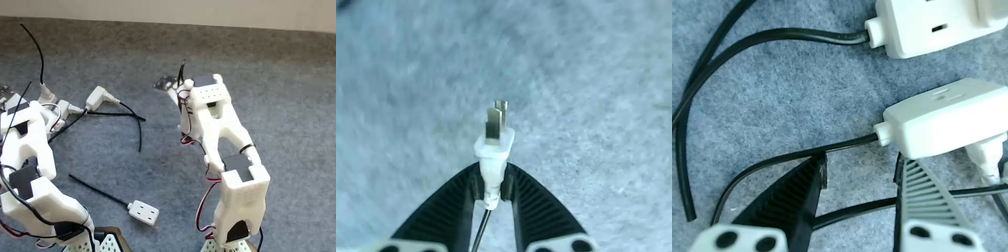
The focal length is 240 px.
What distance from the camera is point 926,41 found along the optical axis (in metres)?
0.10

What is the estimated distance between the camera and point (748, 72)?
0.367 ft

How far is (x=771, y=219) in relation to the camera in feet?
0.28

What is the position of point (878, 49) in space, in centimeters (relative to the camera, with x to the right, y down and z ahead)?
(1.8, -3.7, 11.4)

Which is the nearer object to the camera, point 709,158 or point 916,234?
point 916,234

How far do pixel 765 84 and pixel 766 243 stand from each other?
0.233 feet

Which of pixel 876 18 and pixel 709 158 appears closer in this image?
pixel 876 18

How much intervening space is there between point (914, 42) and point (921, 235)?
0.233ft

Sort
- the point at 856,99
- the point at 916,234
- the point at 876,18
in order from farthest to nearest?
the point at 856,99, the point at 876,18, the point at 916,234

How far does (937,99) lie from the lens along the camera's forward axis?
0.348ft

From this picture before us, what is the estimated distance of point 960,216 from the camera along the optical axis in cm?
8.2

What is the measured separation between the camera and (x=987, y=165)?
0.12 metres

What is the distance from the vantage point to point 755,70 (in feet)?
0.37

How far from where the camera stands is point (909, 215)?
0.272 ft

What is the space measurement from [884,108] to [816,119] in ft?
0.12

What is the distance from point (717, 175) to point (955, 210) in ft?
0.37

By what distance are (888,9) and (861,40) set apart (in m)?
0.02

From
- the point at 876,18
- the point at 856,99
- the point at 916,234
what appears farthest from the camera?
the point at 856,99

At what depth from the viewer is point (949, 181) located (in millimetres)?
138

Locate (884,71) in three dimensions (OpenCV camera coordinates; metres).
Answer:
(0.022, -0.027, 0.117)

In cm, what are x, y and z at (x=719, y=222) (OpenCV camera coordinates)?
(-6.7, 5.3, 13.3)
